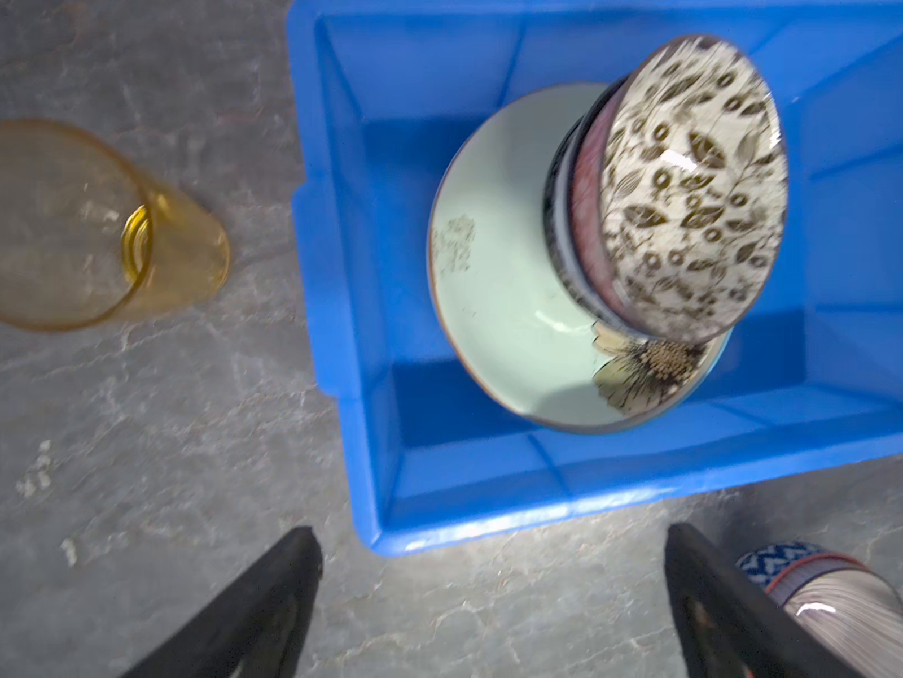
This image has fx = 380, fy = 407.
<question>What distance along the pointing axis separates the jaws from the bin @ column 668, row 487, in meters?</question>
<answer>Projected onto the approach axis, the distance from the fingertips to the bin @ column 668, row 487 comes to 0.085 m.</answer>
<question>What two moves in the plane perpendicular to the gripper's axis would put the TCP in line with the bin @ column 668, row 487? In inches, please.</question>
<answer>Aligning the claw with the bin @ column 668, row 487 in the gripper's own frame takes 3.9 in to the right and 2.8 in down.</answer>
